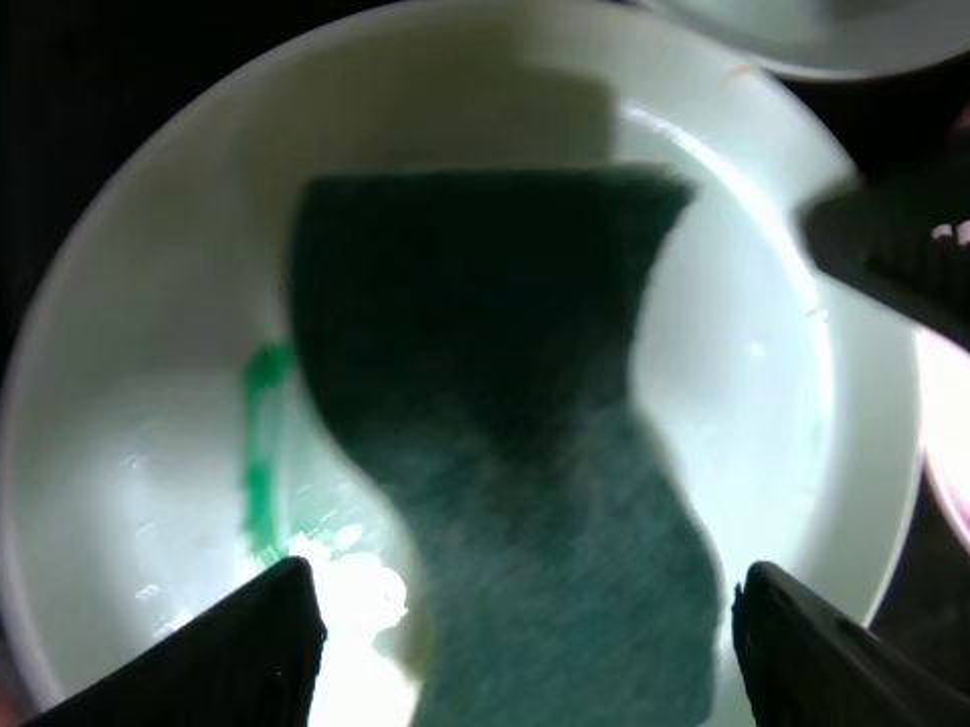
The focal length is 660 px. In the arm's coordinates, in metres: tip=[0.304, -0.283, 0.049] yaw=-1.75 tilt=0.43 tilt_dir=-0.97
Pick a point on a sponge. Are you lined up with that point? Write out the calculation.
Sponge: pixel (506, 404)
Spot straight below the gripper: (483, 536)
Error right in the image: about 0.004 m
Error up in the image: about 0.024 m
Image right, in the arm's axes = (cos(yaw), sin(yaw)) = (cos(-1.75), sin(-1.75)) = (-0.178, -0.984)
Image up, in the arm's axes = (-sin(yaw), cos(yaw)) = (0.984, -0.178)
Move = error right * image right + error up * image up = 0.004 * (-0.178, -0.984) + 0.024 * (0.984, -0.178) = (0.023, -0.008) m
New position = tip + move = (0.304, -0.283) + (0.023, -0.008) = (0.327, -0.291) m
Length of the move = sqrt(0.023^2 + (-0.008)^2) = 0.024 m
Lined up (within 0.02 m)? 0.024 >= 0.02, so no
